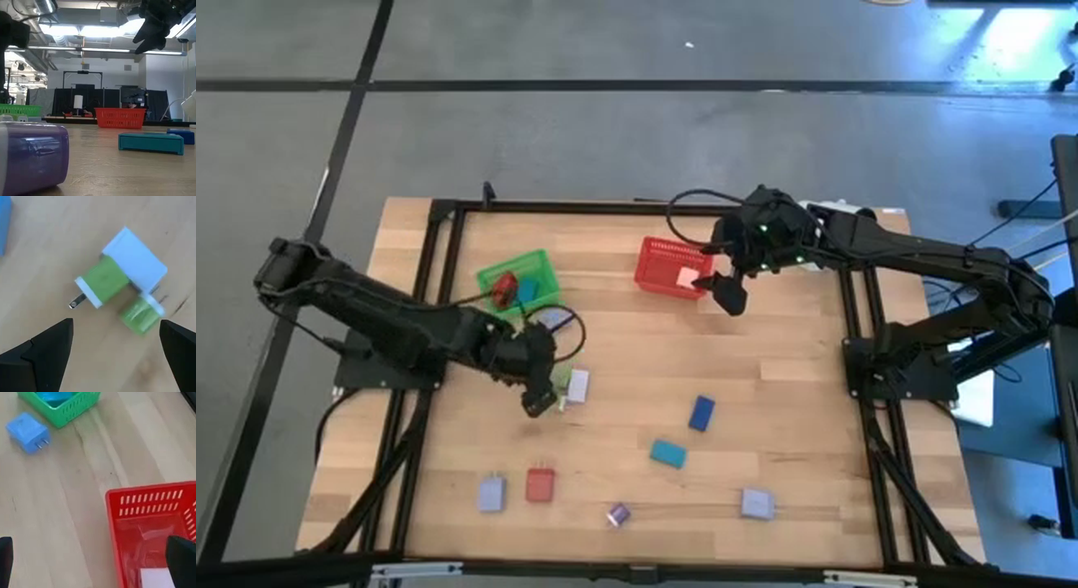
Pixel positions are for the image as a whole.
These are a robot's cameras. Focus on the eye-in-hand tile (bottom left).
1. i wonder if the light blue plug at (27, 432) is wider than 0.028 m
Yes
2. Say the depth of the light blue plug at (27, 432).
Depth: 404 mm.
